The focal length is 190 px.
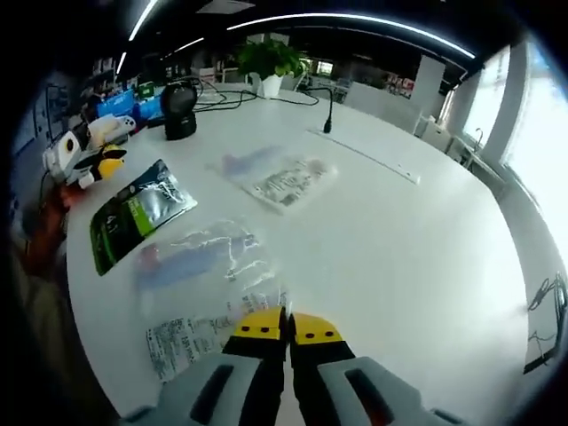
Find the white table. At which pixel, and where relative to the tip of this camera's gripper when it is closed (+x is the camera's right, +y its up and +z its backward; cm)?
[399,231], offset (13.0, 3.9, -9.8)

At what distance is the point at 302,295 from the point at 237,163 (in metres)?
0.227

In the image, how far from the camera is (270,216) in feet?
0.701

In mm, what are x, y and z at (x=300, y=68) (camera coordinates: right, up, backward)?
(25, 691, -663)

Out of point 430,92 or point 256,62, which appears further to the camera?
point 430,92

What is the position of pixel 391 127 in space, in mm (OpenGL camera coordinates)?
(427, 405, -681)

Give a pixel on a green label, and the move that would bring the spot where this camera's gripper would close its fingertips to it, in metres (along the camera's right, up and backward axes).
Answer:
(138, 213), offset (-0.205, 0.062, -0.045)

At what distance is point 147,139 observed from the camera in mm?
345

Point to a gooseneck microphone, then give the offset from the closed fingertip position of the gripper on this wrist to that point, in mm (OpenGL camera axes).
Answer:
(327, 127), offset (70, 289, -308)

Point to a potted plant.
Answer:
(266, 62)

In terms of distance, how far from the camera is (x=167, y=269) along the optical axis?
0.449 ft

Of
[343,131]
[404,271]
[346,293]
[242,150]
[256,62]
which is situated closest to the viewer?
[346,293]

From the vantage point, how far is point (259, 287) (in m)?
0.137

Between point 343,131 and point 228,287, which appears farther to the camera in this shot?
point 343,131

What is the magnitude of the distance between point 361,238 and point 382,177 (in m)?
0.176

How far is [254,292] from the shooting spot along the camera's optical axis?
0.437 feet

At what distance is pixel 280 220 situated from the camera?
0.694 feet

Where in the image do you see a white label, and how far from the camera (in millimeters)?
[185, 341], 97 millimeters

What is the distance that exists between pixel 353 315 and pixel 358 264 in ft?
0.182

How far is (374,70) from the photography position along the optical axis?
328.0cm

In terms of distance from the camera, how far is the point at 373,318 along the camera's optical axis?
0.470 feet

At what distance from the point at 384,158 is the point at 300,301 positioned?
0.382 metres
